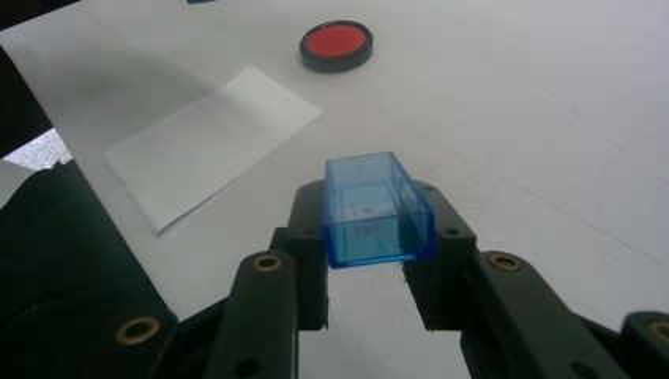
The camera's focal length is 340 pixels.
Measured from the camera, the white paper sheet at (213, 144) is 27.1 centimetres away.
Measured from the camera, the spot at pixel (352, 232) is 8.1 centimetres away.
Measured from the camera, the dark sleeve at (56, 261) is 23.1 centimetres away.
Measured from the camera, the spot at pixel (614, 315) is 16.7 centimetres away.
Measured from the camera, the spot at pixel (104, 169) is 27.0 centimetres away.
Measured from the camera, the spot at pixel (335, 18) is 36.7 centimetres away.
